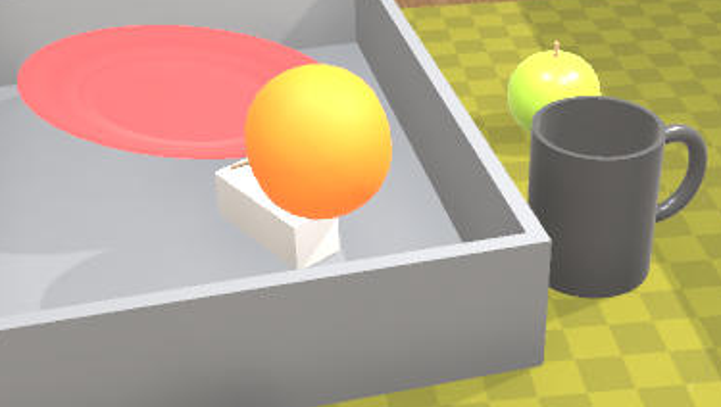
Depth-wise, the plate at pixel (154, 87) or the mug at pixel (604, 192): which comes first?
A. the plate B. the mug
Answer: B
Which is nearest the camera out of the spot at pixel (252, 342) and the spot at pixel (345, 221)?
A. the spot at pixel (345, 221) B. the spot at pixel (252, 342)
Answer: B
So how far is the spot at pixel (122, 64) from the plate at pixel (154, 87)?
A. 1.5 inches B. 1.0 inches C. 2.4 inches
Answer: A
Which one is less deep in the scene, the spot at pixel (585, 177) or the spot at pixel (37, 206)?
A. the spot at pixel (37, 206) B. the spot at pixel (585, 177)
Answer: B
how far is the spot at pixel (514, 112) from the block at pixel (272, 221) in real life
A. 7.8 inches B. 1.7 inches C. 16.5 inches D. 3.7 inches
Answer: A
Based on this photo, what's the distance between the mug at pixel (604, 192) and the spot at pixel (585, 177)?
A. 1.1 inches B. 0.5 inches
Answer: B
For this image, is the camera closer to the spot at pixel (514, 112) or not, when compared with the block at pixel (272, 221)?
A. Yes B. No
Answer: B
What's the as-the-crow-flies distance from the spot at pixel (252, 342) to the spot at pixel (543, 98)?
A. 11.4 inches B. 43.5 inches C. 22.2 inches
Answer: A
